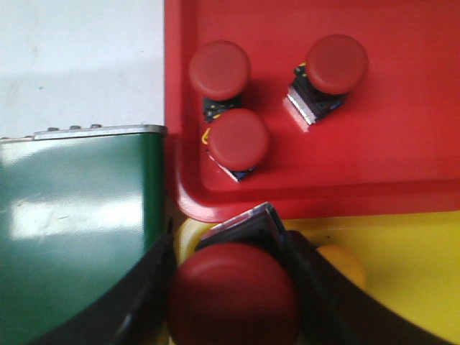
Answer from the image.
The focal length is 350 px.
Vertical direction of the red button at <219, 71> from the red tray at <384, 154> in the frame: up
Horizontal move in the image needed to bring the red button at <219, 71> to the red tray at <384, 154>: right.
